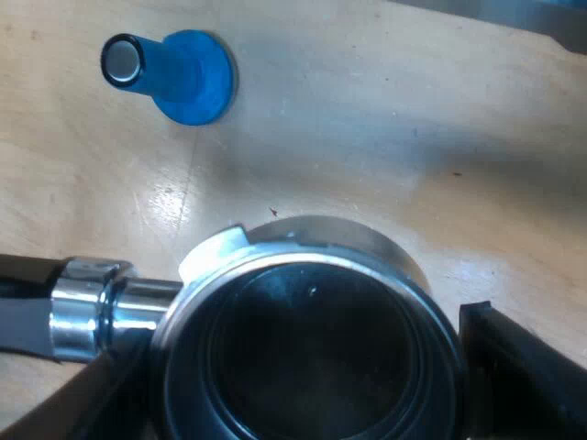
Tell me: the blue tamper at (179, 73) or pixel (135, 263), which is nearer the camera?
blue tamper at (179, 73)

